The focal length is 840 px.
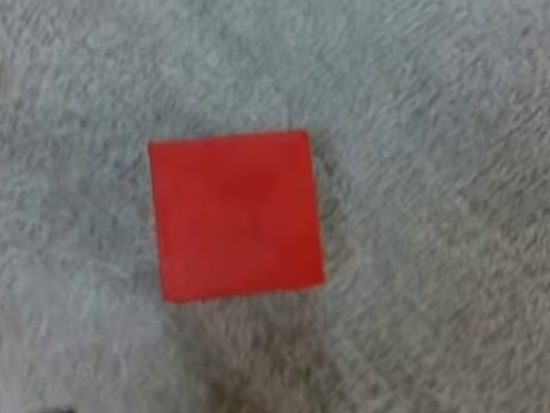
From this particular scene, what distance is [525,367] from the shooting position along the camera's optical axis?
8.64 inches

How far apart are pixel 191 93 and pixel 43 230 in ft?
0.17

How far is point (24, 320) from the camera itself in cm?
21.9

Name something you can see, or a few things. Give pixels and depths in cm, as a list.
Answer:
- red cube [236,216]: 19.3 cm

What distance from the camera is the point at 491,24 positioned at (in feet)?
0.75

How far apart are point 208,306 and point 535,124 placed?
99 millimetres

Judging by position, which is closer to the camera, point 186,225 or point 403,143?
point 186,225

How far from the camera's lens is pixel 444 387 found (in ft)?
0.72

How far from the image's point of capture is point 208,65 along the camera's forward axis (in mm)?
226

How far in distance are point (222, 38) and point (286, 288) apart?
0.07 m

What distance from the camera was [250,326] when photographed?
0.22 m

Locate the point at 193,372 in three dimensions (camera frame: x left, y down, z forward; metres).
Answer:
(0.021, 0.043, 0.217)

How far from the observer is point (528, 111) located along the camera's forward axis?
225 mm

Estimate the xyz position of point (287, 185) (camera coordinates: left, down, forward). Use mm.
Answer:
(-3, -5, 194)

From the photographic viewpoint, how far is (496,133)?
0.737 feet

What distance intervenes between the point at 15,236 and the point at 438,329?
11.2 cm
